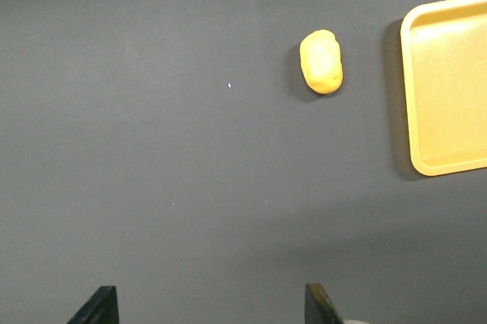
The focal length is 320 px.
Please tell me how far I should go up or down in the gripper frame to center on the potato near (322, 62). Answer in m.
up by 0.214 m

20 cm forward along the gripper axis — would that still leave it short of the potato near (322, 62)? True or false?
true

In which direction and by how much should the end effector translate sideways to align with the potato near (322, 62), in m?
right by 0.142 m

